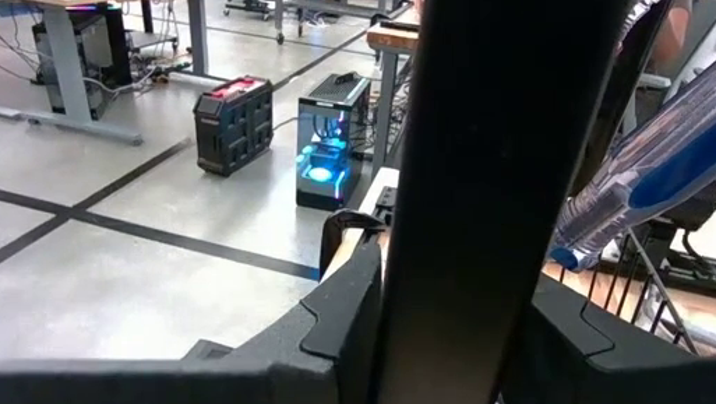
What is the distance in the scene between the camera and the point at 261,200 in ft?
6.715

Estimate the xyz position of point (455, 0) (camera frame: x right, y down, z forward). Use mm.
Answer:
(12, -24, 53)

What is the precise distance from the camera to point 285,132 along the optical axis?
2.682 metres

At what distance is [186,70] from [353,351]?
358.4cm

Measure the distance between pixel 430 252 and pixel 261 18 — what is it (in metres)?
5.325

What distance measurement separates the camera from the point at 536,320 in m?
0.071

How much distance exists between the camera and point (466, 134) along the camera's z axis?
6.0 centimetres

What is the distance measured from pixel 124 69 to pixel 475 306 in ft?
11.009

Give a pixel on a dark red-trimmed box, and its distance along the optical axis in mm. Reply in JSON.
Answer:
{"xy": [233, 122], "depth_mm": 2134}

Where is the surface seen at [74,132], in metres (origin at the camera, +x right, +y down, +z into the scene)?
(-1.465, -0.364, 2.442)

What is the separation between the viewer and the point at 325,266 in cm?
59.5

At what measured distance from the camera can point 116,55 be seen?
288.5cm

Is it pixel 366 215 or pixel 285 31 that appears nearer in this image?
pixel 366 215

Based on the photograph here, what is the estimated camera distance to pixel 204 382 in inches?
1.44

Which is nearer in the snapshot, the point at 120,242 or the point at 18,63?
the point at 120,242

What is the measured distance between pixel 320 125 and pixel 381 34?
456 mm

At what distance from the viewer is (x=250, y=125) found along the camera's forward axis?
88.78 inches

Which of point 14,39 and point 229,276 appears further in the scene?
point 14,39
